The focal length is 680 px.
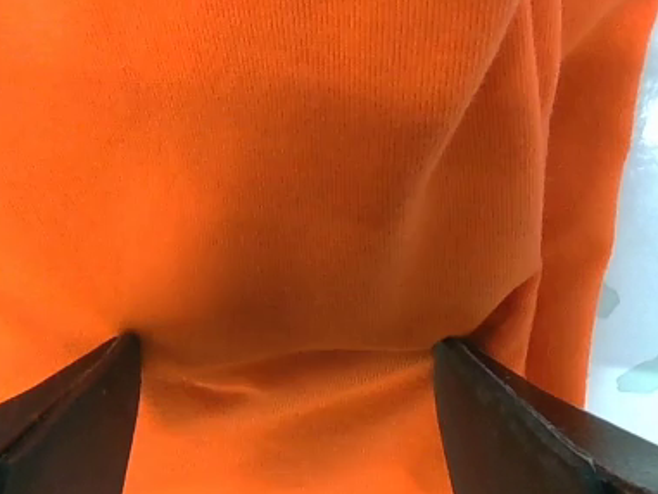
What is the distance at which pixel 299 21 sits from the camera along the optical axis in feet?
0.324

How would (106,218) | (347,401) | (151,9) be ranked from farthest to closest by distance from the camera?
(347,401) > (106,218) > (151,9)

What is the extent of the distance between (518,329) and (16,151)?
0.098m

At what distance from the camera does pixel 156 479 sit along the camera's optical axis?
0.525 ft

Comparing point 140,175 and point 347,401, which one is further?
point 347,401

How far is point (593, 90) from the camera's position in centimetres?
11.3

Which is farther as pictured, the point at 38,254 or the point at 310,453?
the point at 310,453

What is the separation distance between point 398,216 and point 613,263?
5.1cm

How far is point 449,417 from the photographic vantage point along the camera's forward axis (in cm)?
13.5

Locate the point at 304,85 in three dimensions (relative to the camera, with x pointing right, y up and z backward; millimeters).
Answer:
(-4, 24, -103)

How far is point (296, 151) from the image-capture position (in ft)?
0.355

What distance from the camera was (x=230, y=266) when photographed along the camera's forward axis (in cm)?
12.1

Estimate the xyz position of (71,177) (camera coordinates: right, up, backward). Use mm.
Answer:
(-46, 12, -119)

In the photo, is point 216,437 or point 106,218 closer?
point 106,218

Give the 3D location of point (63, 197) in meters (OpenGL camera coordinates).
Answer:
(-0.048, 0.009, -0.121)

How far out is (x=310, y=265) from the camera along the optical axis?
0.388 feet

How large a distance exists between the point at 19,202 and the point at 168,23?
47 mm

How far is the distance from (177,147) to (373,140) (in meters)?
0.032

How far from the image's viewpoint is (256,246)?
0.118 meters

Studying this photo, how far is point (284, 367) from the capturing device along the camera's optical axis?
13.7 cm

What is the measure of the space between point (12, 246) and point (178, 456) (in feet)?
0.201

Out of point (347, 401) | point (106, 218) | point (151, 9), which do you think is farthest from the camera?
point (347, 401)

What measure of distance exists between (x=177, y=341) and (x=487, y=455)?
2.49 inches
